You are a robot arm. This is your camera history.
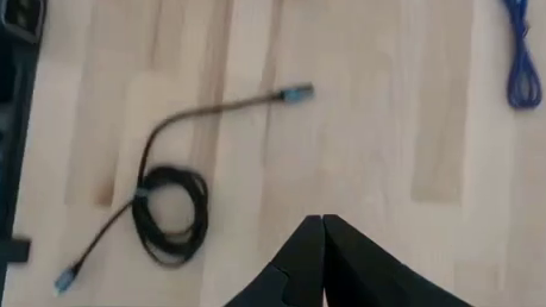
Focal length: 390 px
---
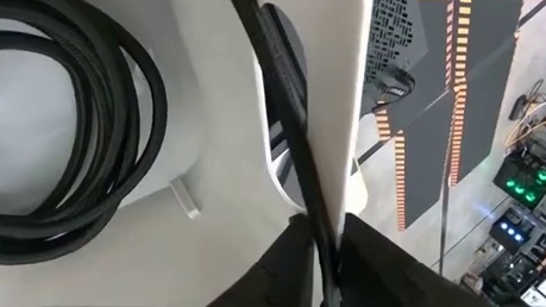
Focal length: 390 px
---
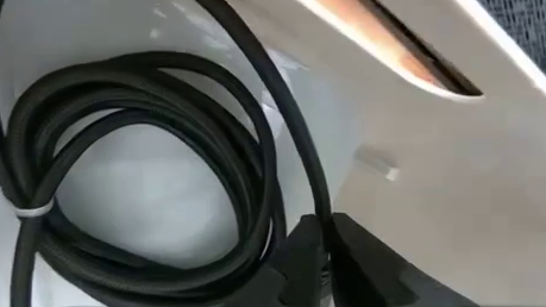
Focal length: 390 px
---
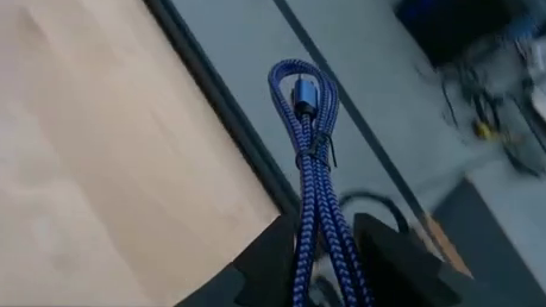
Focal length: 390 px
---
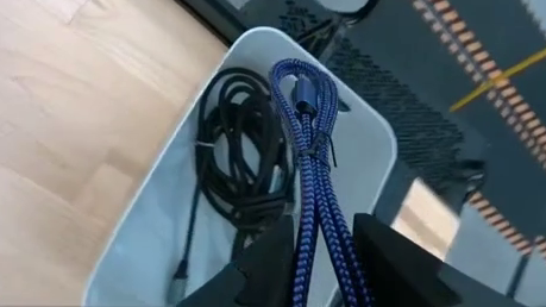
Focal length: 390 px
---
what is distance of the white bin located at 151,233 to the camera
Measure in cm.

about 27.2 centimetres

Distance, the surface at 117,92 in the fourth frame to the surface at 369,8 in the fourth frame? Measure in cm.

about 203.8 centimetres

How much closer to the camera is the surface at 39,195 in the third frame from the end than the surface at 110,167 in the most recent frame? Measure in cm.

13.6 centimetres

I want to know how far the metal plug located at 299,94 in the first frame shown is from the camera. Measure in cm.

about 36.4 centimetres

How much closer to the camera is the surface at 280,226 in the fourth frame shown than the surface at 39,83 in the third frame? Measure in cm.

2.7 centimetres

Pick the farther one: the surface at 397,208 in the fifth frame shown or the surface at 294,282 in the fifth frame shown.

the surface at 397,208 in the fifth frame shown

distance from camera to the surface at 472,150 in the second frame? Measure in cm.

about 292.3 centimetres

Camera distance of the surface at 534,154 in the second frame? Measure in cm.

about 366.5 centimetres

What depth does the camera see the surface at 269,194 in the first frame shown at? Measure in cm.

about 36.4 centimetres

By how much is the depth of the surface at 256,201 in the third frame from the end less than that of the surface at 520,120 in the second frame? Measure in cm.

299.1 centimetres

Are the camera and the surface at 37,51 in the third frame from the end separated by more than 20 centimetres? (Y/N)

N

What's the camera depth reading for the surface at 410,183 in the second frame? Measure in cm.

about 263.6 centimetres

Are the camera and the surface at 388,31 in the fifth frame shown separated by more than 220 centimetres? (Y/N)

N

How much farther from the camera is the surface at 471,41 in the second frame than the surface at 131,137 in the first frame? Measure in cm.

155.0 centimetres

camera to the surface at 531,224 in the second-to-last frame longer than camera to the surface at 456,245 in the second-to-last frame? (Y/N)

Y

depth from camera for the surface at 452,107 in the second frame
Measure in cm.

about 227.7 centimetres

